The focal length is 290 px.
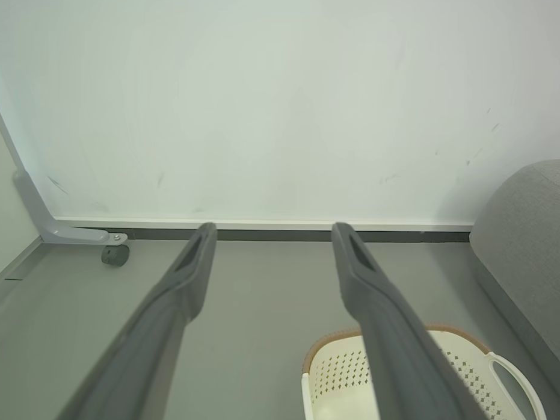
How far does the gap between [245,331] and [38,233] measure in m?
0.561

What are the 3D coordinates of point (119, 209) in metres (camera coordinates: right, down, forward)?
(-0.424, -0.003, 0.752)

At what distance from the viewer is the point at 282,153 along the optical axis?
696mm

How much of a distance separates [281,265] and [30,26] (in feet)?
2.424

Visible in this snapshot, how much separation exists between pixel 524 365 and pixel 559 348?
0.129 meters

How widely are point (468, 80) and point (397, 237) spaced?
0.425m

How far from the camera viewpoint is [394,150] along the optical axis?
27.75 inches

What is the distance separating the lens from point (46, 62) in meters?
0.564

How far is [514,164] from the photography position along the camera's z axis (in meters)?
0.737

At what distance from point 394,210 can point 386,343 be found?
2.554 ft

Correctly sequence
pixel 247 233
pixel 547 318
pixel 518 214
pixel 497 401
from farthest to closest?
pixel 247 233
pixel 518 214
pixel 547 318
pixel 497 401

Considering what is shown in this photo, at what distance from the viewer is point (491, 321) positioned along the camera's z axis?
0.646 metres

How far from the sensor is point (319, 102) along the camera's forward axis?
639 millimetres

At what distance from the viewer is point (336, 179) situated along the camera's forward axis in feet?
2.426

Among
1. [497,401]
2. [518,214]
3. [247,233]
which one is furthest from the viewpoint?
[247,233]

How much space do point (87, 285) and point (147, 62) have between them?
52.6 cm

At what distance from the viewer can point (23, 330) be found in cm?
56.3

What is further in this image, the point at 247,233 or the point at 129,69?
the point at 247,233

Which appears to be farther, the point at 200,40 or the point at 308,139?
the point at 308,139

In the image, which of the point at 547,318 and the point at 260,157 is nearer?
the point at 547,318

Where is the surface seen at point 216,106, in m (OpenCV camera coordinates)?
(-0.137, -0.224, 0.632)

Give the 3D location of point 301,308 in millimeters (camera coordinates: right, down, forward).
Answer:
(50, 227, 662)

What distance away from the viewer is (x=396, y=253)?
82.3 centimetres
